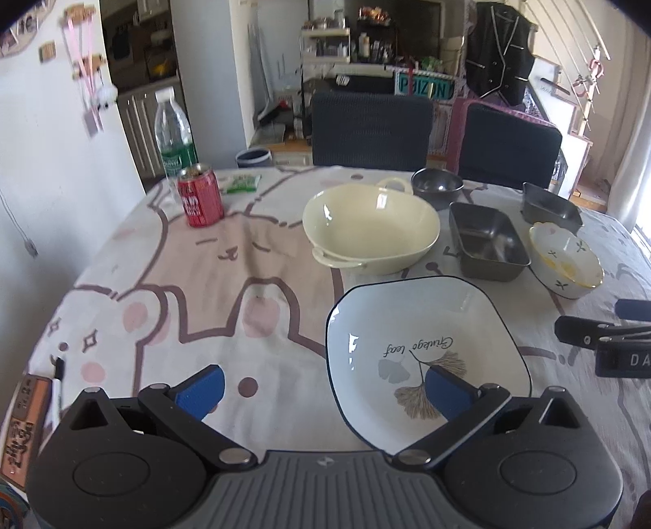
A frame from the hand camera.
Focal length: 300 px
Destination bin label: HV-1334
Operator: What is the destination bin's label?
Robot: The destination bin's label is HV-1334.
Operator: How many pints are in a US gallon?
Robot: Eight pints
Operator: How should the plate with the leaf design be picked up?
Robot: Grip it gently by the rim and keep it level, as it could chip or break if dropped.
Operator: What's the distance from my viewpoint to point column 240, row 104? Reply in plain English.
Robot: In camera coordinates, point column 240, row 104 has a depth of 1.743 m.
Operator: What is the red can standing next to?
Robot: A clear plastic bottle
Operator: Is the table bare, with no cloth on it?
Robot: No, a cloth with cartoon animals covers it.
